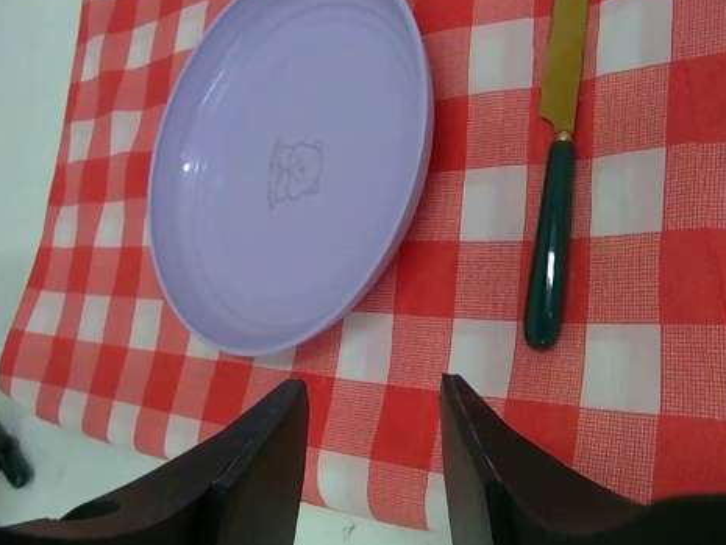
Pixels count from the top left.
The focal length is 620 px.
Question: How far away from the viewer does the spot at [555, 372] sit? Use millimeters. Format: JSON
Answer: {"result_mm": 230}

Question: How far away from the viewer does the spot at [135, 358] sit? Use millimeters. Format: JSON
Answer: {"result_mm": 385}

Question: Let me know the depth of the spot at [263, 342]. Use millimeters. Format: JSON
Answer: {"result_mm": 296}

Question: At what distance from the camera does the spot at [239, 297] appear? Use millimeters. Format: JSON
Answer: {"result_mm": 333}

Question: The spot at [336, 539] — depth? Use millimeters. Format: JSON
Answer: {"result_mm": 283}

